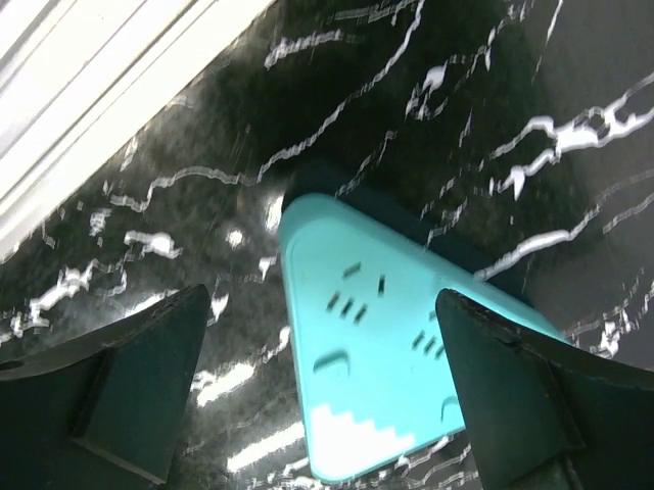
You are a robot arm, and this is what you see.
Point (x=599, y=50) — depth? -> About 14.1 centimeters.
Depth of point (x=151, y=108) from the viewer? -> About 14.4 centimeters.
dist point (x=195, y=194) to point (x=98, y=20)? -> About 6.6 centimeters.
How far do you reckon point (x=72, y=273) is from point (x=289, y=179)? -> About 11.1 centimeters.
What's the distance from my viewpoint to point (x=195, y=194)? -> About 16.3 centimeters.
distance from camera to point (x=72, y=273)? -> About 18.1 centimeters.
